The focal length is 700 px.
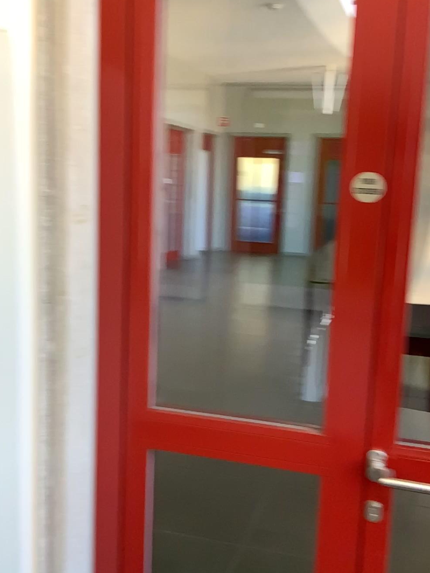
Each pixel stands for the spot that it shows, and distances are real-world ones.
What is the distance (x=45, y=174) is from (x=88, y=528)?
0.84m

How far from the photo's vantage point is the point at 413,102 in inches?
52.4

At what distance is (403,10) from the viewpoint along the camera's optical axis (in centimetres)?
131

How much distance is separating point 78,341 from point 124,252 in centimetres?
23

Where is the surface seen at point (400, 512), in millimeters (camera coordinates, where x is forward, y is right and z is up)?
(3425, 908, -1107)

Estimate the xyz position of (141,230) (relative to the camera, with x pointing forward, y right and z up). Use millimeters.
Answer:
(1553, -164, 125)

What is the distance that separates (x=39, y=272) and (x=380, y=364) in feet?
2.46

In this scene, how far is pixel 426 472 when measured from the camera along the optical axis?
145 centimetres

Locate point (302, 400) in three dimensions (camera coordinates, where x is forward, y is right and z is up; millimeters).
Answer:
(4794, 595, -783)

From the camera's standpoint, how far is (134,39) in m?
1.48

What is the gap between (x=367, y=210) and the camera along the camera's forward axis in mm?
1384

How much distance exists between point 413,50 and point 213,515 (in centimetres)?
259

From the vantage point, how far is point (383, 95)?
52.8 inches

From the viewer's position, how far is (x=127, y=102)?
1498 mm

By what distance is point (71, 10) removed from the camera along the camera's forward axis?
1462 millimetres

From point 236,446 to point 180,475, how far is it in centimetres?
231

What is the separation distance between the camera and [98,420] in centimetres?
162

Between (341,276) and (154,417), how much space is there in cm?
52
